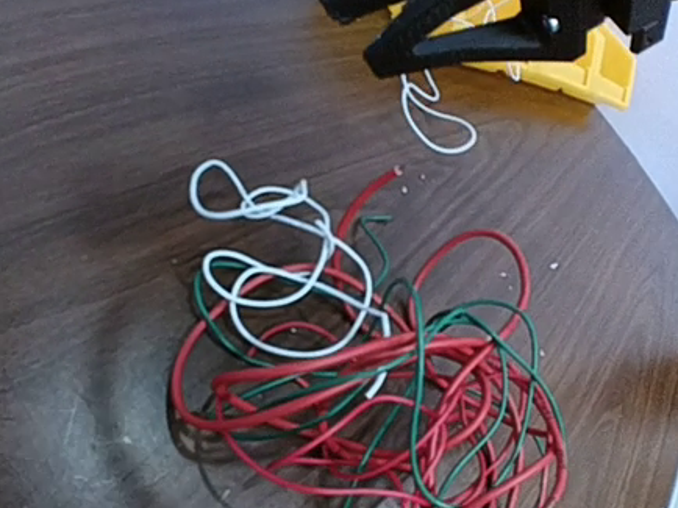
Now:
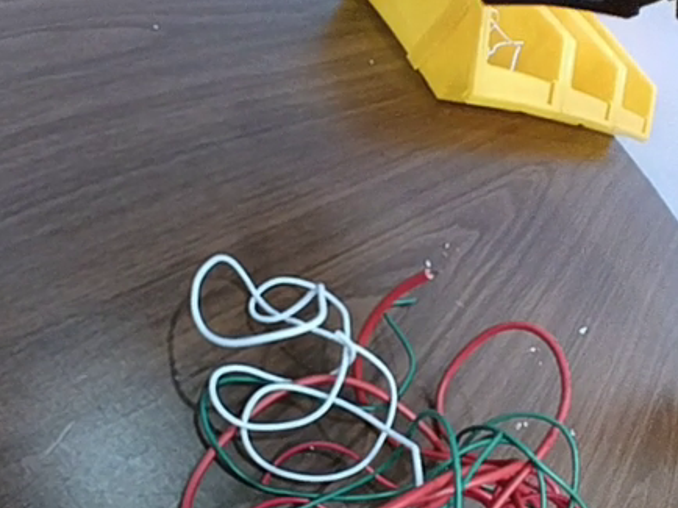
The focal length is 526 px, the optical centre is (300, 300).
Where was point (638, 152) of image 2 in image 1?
[617, 120]
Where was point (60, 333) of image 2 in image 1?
[73, 219]
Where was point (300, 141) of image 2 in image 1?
[290, 80]
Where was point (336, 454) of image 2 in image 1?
[316, 336]
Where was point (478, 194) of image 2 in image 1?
[455, 138]
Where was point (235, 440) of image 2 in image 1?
[224, 315]
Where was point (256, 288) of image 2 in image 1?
[247, 193]
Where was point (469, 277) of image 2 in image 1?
[443, 205]
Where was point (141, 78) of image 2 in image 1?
[148, 21]
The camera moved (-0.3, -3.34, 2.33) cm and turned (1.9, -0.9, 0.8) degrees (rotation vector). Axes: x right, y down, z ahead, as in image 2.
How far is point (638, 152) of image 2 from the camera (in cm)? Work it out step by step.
Same point in image 1: (617, 120)
Lens distortion: too large to triangulate
Depth ≈ 56.1 cm
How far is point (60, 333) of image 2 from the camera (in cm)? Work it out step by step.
Same point in image 1: (73, 219)
Lens distortion: too large to triangulate
Depth ≈ 15.8 cm
